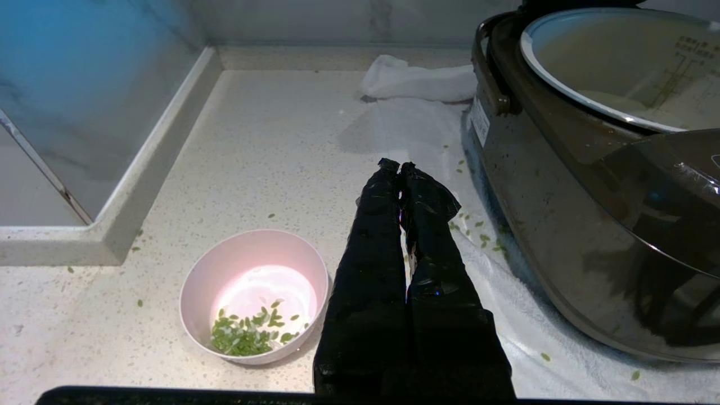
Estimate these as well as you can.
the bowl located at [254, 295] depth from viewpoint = 0.337 metres
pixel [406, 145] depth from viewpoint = 0.490 metres
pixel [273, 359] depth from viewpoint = 0.289 metres
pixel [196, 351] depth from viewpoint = 0.304 metres
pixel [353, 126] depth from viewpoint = 0.522 metres
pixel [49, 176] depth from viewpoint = 0.295 metres
